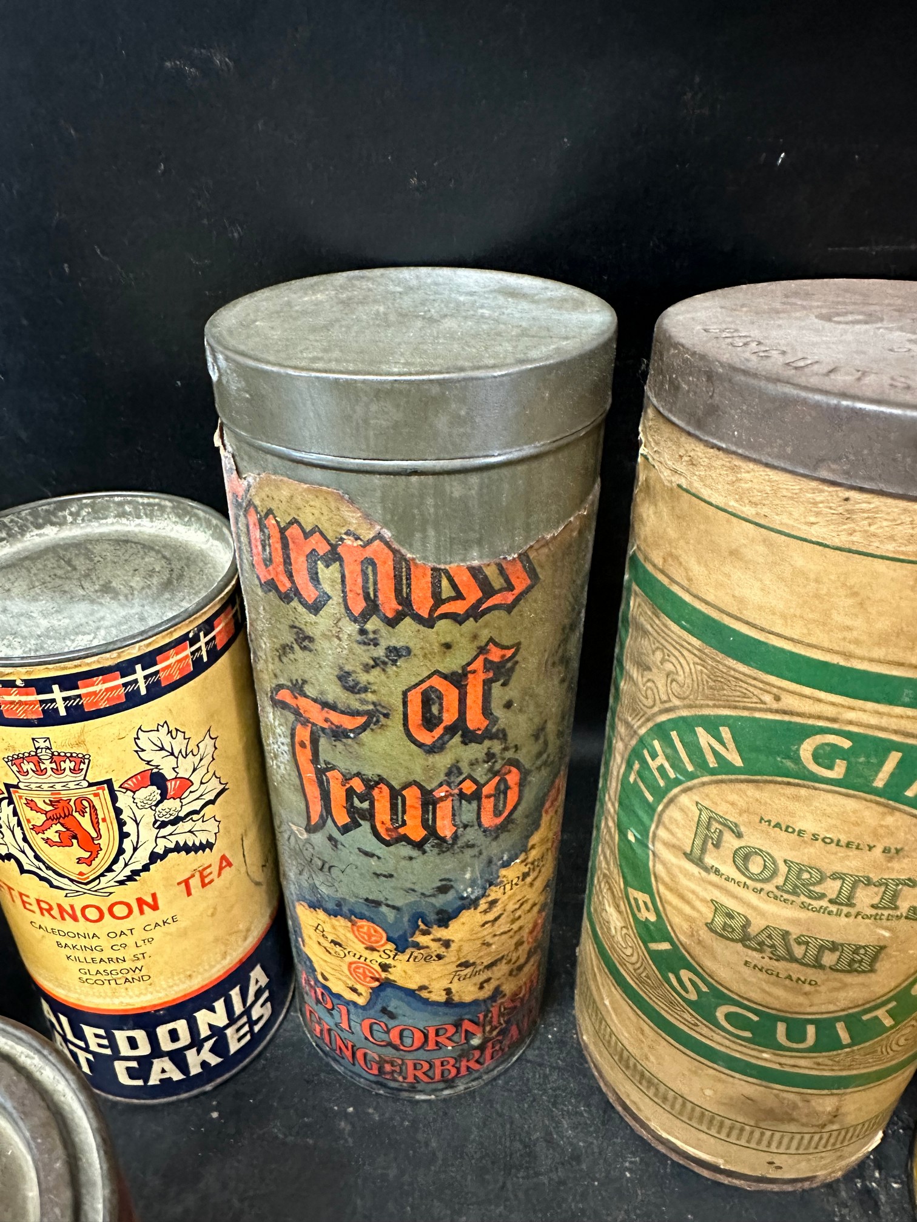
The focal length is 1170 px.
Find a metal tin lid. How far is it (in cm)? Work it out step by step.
Location: (412, 367)
Opposite edges: (210, 370), (610, 363)
Size in the image = √((610 - 210)² + (370 - 363)²) = 400 px
Actual size ≈ 8.2 cm
Distance = focal length × actual size / size in the image = 1170 × 8.2 / 400 = 24.0 cm
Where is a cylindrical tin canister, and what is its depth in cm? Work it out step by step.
Location: (415, 641)
Opposite edges: (409, 268), (421, 1093)
Size in the image = √((421 - 409)² + (1093 - 268)²) = 825 px
Actual size ≈ 18.5 cm
Distance = focal length × actual size / size in the image = 1170 × 18.5 / 825 = 26.2 cm
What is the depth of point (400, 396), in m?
0.228
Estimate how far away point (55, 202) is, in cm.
31.4
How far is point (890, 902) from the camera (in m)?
0.261
